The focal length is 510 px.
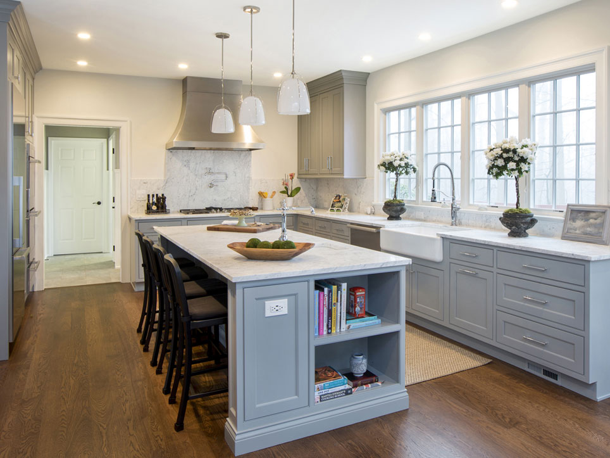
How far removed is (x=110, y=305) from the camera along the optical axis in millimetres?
5555

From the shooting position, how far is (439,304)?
4153 millimetres

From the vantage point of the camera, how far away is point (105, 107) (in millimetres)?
6409

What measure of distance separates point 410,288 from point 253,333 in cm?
234

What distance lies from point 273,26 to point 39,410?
3.37 meters

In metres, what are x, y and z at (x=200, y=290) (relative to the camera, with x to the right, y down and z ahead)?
(-0.67, 0.39, 3.32)

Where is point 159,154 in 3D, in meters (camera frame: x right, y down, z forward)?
(-1.88, -0.97, 6.71)

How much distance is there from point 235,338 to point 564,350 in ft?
6.65

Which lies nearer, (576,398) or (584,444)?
(584,444)

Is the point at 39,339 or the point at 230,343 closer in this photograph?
the point at 230,343

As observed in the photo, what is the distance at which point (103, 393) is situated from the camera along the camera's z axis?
10.6ft

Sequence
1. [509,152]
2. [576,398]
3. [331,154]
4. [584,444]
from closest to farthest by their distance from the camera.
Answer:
[584,444] < [576,398] < [509,152] < [331,154]

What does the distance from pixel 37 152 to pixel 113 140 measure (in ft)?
6.38

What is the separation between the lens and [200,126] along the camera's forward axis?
645cm

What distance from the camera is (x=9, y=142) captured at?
385 cm

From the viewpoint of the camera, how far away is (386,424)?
108 inches

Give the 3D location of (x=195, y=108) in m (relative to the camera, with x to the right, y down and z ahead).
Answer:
(-1.37, -1.51, 6.49)

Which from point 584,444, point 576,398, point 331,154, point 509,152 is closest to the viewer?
point 584,444

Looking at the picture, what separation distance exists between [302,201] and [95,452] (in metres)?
5.36

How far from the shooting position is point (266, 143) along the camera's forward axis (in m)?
7.27

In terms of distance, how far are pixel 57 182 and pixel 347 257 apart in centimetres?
774

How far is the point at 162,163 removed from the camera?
674 centimetres

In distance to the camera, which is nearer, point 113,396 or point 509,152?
point 113,396
